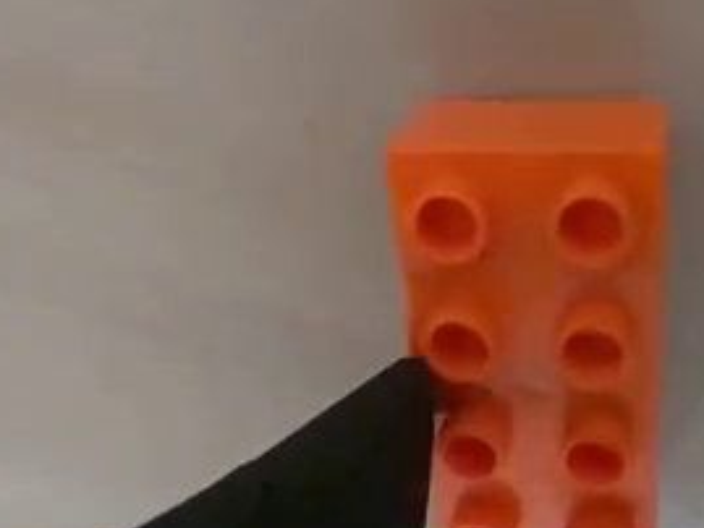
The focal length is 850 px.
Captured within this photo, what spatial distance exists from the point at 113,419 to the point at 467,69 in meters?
0.084

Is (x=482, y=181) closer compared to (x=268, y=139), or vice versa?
(x=482, y=181)

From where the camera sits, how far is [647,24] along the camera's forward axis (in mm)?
97

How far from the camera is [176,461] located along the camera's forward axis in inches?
5.92

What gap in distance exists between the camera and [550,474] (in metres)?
0.105

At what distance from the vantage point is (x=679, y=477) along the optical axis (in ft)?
0.425

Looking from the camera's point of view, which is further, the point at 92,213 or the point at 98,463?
the point at 98,463

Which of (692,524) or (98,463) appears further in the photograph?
(98,463)

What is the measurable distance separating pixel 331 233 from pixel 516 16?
1.57 inches

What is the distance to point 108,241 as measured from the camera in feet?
0.429

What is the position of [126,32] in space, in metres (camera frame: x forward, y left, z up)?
(0.114, 0.028, 0.029)

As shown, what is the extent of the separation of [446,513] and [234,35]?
6.7cm

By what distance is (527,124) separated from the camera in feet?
0.314

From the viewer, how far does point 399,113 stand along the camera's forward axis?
110mm

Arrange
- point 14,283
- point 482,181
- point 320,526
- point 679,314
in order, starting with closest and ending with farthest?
point 320,526, point 482,181, point 679,314, point 14,283

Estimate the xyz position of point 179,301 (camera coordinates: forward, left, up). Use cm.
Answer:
(13.3, 2.5, -0.6)

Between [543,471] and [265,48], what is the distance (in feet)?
0.209

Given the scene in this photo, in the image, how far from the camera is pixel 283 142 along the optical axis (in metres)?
0.116

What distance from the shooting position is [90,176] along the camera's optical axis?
12.6 centimetres

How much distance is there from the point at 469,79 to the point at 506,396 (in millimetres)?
40

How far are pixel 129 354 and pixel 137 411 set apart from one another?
0.037ft

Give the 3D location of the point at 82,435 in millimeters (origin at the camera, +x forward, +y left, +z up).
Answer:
(151, 43, -28)

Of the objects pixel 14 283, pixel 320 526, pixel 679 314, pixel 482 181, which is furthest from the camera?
pixel 14 283
